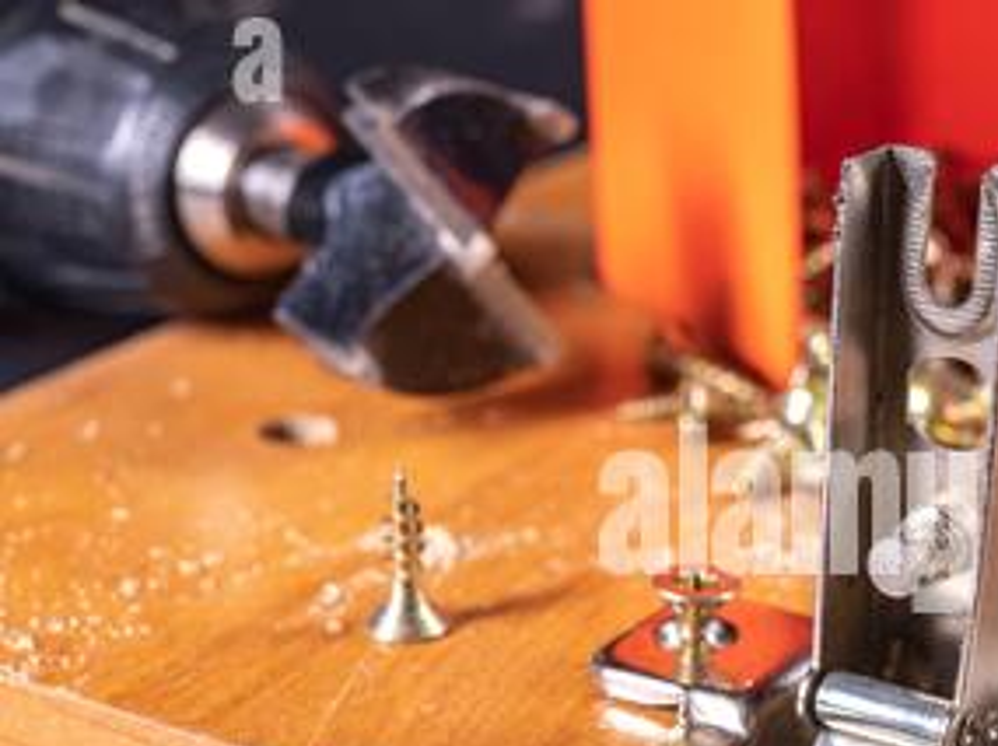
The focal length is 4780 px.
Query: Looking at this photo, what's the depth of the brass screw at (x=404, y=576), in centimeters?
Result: 44.9 centimeters
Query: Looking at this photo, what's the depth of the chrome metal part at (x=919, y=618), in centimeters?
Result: 43.0 centimeters
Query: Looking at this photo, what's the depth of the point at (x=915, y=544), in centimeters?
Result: 42.5 centimeters
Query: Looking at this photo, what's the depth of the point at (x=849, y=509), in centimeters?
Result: 42.2 centimeters
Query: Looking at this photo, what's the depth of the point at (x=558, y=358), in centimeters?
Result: 51.6 centimeters
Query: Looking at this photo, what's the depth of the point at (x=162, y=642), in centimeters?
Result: 45.0 centimeters
